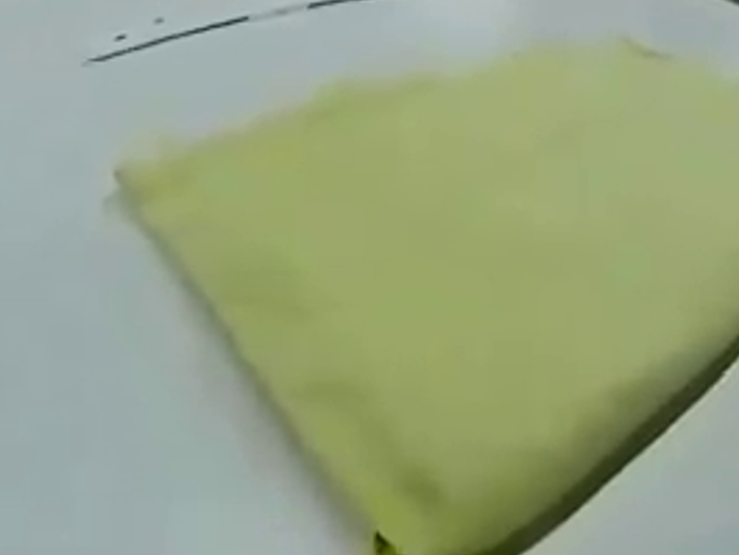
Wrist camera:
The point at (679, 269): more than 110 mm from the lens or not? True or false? true
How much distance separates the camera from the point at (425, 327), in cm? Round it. ~18 cm
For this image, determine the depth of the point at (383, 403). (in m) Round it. ~0.16 m
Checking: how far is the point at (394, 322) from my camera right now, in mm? ~179 mm
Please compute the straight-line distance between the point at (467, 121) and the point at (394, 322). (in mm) ~141 mm
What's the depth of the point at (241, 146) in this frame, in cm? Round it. ~26 cm
